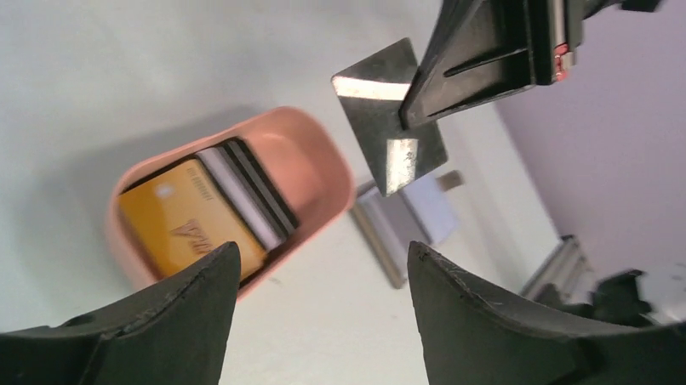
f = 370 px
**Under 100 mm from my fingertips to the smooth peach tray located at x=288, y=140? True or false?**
false

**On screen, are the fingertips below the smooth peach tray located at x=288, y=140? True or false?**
true

